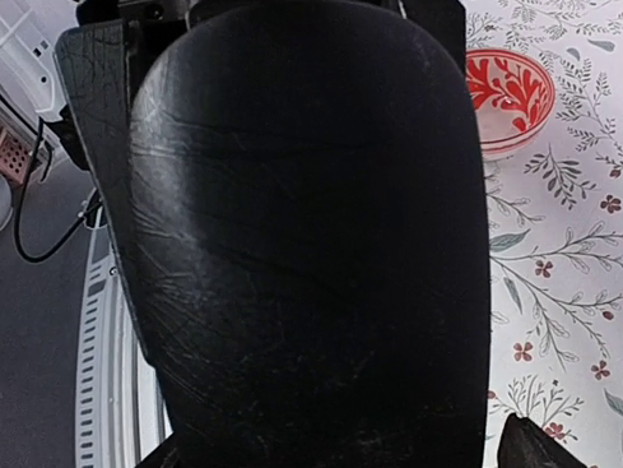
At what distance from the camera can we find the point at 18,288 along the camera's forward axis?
51.3 centimetres

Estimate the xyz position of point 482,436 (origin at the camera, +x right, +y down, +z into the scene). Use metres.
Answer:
(0.033, 0.040, 0.074)

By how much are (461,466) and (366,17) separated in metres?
0.08

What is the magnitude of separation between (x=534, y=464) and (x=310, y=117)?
75 millimetres

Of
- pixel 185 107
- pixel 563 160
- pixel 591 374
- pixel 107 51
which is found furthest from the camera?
pixel 563 160

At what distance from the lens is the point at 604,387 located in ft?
0.71

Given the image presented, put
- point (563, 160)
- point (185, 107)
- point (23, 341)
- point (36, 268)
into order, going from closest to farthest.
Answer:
point (185, 107) < point (563, 160) < point (23, 341) < point (36, 268)

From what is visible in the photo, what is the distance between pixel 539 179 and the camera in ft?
1.02

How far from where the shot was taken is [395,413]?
6.7cm

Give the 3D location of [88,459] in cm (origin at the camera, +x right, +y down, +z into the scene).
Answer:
(-21.0, 20.7, 33.0)

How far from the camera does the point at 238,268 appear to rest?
2.46 inches

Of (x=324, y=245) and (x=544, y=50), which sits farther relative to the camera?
(x=544, y=50)

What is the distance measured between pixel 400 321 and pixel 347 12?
0.05 m

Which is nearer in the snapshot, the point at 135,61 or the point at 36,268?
the point at 135,61

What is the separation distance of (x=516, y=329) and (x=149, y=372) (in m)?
0.30

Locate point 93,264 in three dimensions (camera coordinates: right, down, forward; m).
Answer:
(-0.255, 0.036, 0.464)

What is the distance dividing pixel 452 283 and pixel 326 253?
0.02m

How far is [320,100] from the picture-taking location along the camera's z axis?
0.06 m

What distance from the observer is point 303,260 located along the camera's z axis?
0.06m

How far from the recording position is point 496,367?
0.26 m

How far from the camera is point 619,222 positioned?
26.5 centimetres

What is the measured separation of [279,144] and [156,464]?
6.6 centimetres

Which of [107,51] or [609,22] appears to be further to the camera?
[609,22]
